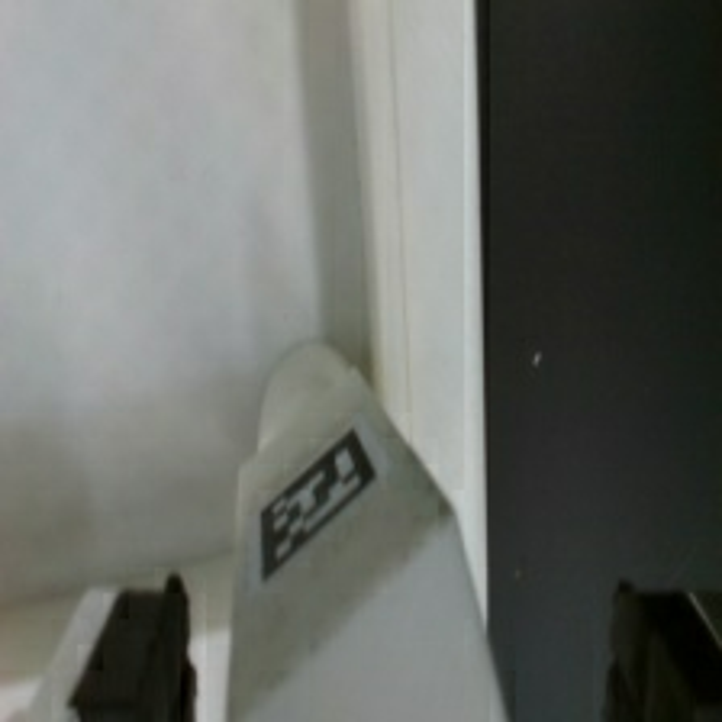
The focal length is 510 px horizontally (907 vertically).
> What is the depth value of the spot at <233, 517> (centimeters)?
roughly 15.5 centimeters
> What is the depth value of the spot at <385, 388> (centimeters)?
roughly 13.1 centimeters
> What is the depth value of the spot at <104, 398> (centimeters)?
roughly 14.5 centimeters
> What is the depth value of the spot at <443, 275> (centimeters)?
roughly 12.9 centimeters
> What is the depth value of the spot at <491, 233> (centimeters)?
roughly 16.0 centimeters
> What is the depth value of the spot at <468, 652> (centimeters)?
roughly 7.3 centimeters
